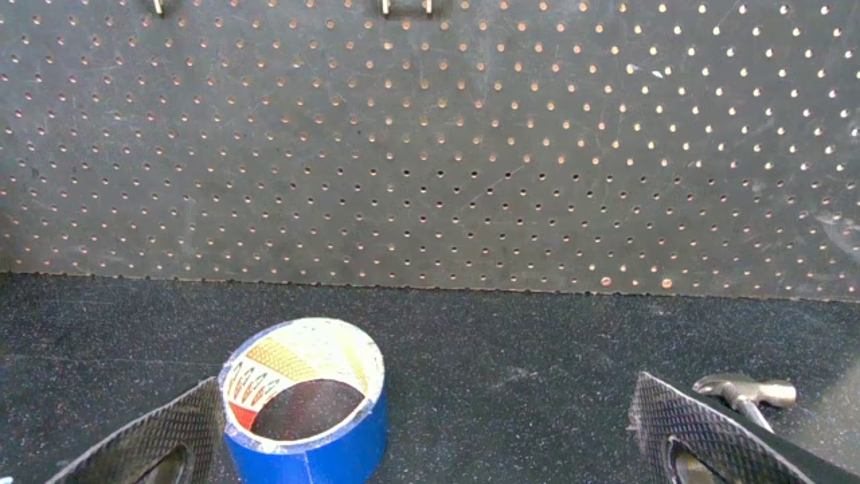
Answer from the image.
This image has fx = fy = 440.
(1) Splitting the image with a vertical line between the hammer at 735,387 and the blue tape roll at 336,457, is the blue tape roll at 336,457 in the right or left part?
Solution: left
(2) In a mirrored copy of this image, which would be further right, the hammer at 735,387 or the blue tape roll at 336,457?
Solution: the blue tape roll
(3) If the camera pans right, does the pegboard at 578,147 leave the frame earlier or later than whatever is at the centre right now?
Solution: later
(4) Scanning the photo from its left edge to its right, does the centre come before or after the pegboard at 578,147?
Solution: before
